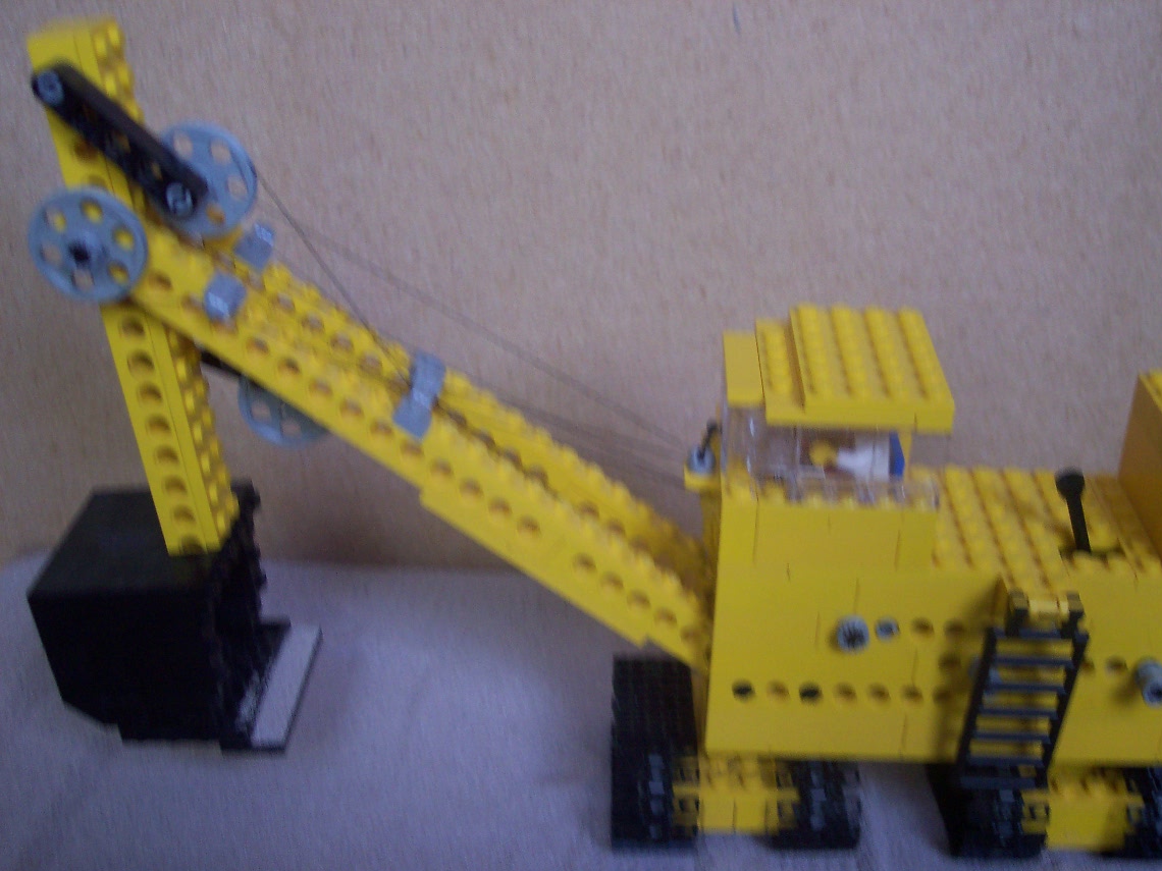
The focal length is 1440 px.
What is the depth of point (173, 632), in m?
0.339
